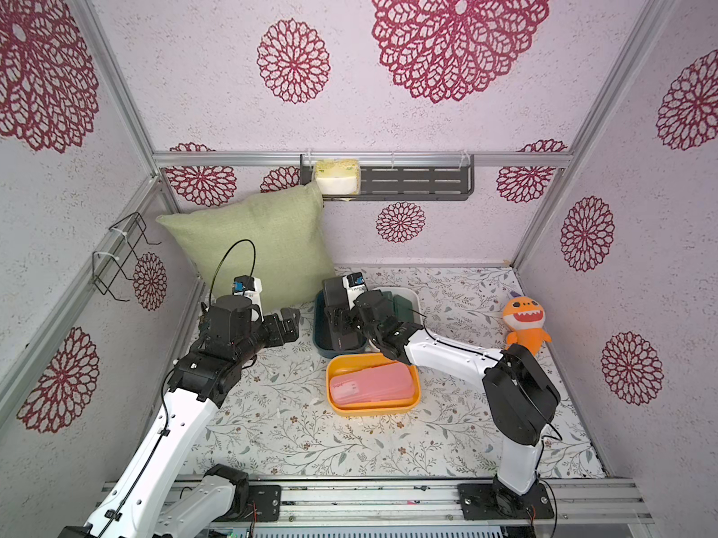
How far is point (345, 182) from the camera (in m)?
0.920
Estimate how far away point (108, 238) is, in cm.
78.5
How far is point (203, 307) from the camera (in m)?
1.057
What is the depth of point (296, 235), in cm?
89.5
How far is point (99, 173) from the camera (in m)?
0.769
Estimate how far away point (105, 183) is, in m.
0.786
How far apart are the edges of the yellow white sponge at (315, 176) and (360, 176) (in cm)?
12.2
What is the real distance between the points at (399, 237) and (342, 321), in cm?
53.7
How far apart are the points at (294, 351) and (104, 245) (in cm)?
54.9
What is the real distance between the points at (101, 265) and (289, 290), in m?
0.455
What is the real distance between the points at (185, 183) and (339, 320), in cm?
65.8
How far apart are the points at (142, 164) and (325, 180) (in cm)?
51.1
